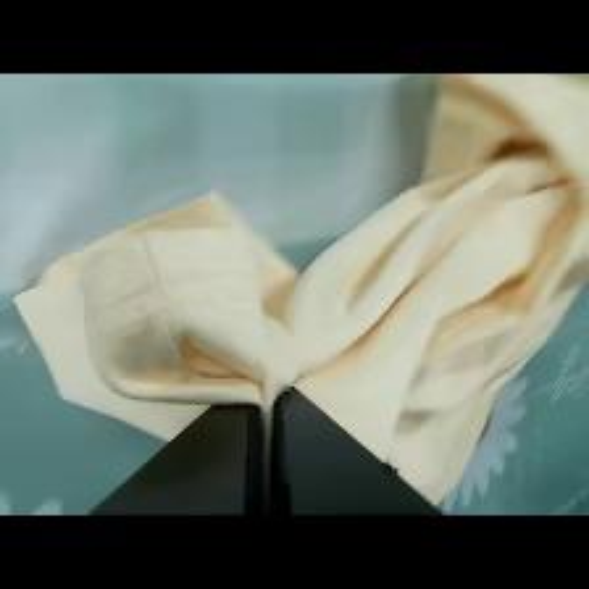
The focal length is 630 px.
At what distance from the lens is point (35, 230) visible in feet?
0.75

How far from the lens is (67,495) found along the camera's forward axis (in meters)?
0.25

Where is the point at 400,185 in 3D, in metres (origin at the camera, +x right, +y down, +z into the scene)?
(0.066, -0.062, 0.331)

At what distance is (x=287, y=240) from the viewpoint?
0.29 m

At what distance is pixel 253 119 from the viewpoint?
270mm

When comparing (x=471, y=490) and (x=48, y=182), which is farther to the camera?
(x=471, y=490)

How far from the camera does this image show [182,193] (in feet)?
0.85

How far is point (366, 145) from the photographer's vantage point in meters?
0.31

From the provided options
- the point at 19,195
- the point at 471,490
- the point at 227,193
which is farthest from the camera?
the point at 471,490

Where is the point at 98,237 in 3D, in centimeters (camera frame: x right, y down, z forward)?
(-6.7, -2.6, 24.2)

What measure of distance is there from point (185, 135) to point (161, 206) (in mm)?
30

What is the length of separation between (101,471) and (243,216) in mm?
124

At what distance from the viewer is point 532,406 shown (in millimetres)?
452

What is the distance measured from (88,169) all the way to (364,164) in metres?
0.14

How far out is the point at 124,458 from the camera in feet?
0.87

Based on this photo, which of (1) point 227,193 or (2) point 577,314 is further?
(2) point 577,314

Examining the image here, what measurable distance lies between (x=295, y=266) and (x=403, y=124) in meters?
0.10

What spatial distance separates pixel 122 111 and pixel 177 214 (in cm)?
4.5

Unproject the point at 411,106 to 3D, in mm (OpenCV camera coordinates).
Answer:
(70, -101, 322)

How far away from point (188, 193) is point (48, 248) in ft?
0.20

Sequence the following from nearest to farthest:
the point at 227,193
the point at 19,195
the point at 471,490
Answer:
the point at 19,195, the point at 227,193, the point at 471,490

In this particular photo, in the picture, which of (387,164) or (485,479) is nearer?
(387,164)

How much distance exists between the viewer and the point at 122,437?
26.4 centimetres
